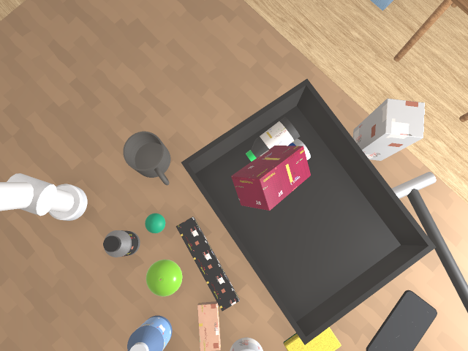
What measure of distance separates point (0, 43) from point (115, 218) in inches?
19.98

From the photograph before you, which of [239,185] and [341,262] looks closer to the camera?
[239,185]

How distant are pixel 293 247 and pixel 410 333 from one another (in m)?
0.292

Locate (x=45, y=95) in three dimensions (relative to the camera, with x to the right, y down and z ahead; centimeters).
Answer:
(-43.5, -18.5, 87.0)

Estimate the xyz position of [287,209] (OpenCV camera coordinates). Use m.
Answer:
(0.116, 0.074, 0.821)

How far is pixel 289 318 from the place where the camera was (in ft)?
2.205

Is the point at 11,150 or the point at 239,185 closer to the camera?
the point at 239,185

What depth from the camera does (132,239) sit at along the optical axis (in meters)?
0.759

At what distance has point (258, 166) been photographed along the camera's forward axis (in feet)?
2.264

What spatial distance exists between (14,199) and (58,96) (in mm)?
365

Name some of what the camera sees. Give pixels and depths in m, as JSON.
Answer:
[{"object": "box", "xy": [208, 263], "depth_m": 0.771}]

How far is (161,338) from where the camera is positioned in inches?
26.93

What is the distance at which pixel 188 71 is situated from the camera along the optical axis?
879mm

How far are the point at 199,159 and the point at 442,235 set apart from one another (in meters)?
0.548

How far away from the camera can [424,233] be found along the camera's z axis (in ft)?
2.285

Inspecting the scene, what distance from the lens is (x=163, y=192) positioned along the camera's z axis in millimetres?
831

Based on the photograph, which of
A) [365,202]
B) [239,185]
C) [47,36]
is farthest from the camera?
[47,36]

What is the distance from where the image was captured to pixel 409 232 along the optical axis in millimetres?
731
